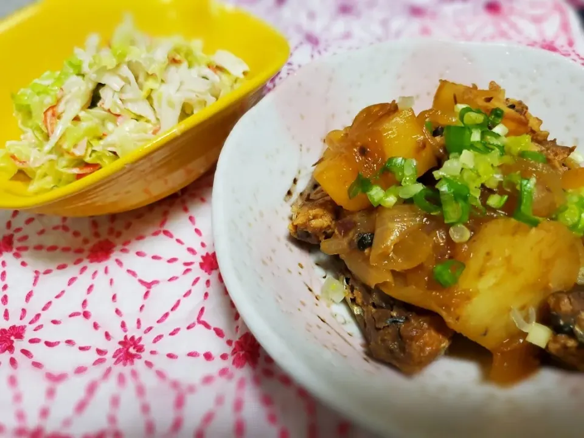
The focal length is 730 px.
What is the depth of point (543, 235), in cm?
20.6
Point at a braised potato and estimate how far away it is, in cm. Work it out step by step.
Pixel: (371, 151)
Opposite edges: (320, 184), (418, 121)
Apparent size = √((418 - 320)² + (184 - 121)²) = 117 px
Real size ≈ 3.6 cm
Depth = focal length · real size / apparent size = 730 · 3.6 / 117 = 22.5 cm
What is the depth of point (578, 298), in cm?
20.3
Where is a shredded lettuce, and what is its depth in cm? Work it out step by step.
Pixel: (111, 103)
Opposite edges: (0, 158), (230, 52)
Apparent size = √((230 - 0)² + (158 - 52)²) = 253 px
Real size ≈ 9.8 cm
Depth = focal length · real size / apparent size = 730 · 9.8 / 253 = 28.3 cm
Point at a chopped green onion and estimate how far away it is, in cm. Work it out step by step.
Pixel: (526, 203)
Opposite edges: (526, 179), (526, 223)
Apparent size = 223 - 179 = 44 px
Real size ≈ 1.3 cm
Depth = focal length · real size / apparent size = 730 · 1.3 / 44 = 21.6 cm
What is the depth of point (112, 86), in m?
0.284
